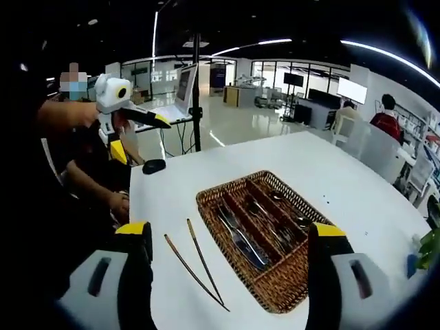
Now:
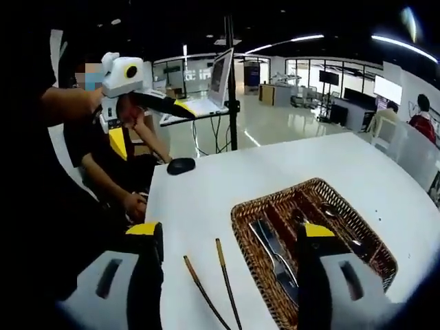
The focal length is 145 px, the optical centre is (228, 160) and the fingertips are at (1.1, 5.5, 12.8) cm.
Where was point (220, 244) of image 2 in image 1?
[190, 223]
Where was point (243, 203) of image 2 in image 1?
[204, 191]
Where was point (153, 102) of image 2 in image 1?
[136, 116]
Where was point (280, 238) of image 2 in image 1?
[236, 216]
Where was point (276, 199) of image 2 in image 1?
[230, 187]
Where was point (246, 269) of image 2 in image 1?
[212, 239]
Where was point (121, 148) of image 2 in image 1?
[123, 157]
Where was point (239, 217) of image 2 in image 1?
[203, 202]
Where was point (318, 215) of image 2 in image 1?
[265, 198]
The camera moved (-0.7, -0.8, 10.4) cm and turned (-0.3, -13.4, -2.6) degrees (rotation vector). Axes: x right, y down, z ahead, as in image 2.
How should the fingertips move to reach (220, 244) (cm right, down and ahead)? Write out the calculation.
Same point in image 1: (190, 223)
Lens distortion: too large to triangulate
Estimated depth ≈ 25.4 cm
Right of the camera ≈ -1.6 cm
Down from the camera ≈ 16.9 cm
From the fingertips = (right, down, depth) - fingertips = (-1.6, 16.9, 25.4) - (1.1, 5.5, 12.8) = (-2.7, 11.4, 12.6) cm
Is that point where the fingertips would close? no
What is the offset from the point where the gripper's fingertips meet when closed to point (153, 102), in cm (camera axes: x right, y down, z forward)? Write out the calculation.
Same point in image 1: (136, 116)
Lens distortion: too large to triangulate
Estimated depth ≈ 23.1 cm
Right of the camera ≈ -14.0 cm
Down from the camera ≈ -11.0 cm
From the fingertips = (right, down, depth) - fingertips = (-14.0, -11.0, 23.1) - (1.1, 5.5, 12.8) = (-15.1, -16.5, 10.3) cm
Is that point where the fingertips would close? no
